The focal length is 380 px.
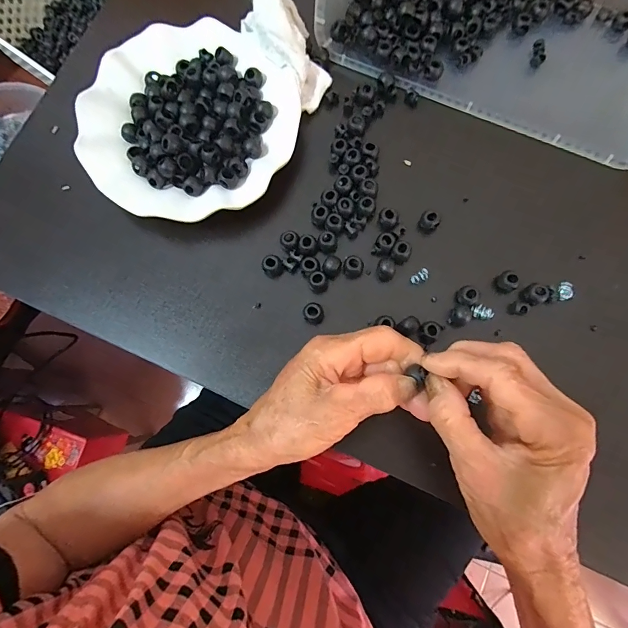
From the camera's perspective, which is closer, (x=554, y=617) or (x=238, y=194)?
(x=554, y=617)

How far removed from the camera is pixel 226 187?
0.303 metres

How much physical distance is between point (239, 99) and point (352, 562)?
507mm

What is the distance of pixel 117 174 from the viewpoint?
1.007ft

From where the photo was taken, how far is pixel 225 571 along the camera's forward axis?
27.7cm

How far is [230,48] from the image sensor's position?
0.331 m

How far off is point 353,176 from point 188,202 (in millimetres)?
136

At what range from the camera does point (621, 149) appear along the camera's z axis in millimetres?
305

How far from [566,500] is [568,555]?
0.030 meters

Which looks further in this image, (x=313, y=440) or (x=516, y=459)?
(x=313, y=440)

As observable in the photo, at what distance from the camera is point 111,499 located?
0.910 ft

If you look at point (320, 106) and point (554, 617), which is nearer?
point (554, 617)

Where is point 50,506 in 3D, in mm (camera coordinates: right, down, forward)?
(-196, 143, 284)

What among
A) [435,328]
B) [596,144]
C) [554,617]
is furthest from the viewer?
[596,144]

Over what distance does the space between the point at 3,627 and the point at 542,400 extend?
301 millimetres

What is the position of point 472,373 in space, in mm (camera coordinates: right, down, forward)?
(86, 32, 207)

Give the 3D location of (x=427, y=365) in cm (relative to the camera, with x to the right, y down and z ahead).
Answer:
(6.6, 3.0, 22.2)

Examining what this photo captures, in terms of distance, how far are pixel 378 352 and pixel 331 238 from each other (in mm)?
106

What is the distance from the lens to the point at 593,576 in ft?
3.130

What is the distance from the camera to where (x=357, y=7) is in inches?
13.13

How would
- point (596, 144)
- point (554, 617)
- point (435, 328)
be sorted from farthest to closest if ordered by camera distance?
point (596, 144) → point (435, 328) → point (554, 617)

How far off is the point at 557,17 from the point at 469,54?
0.102 meters

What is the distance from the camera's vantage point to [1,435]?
681 millimetres
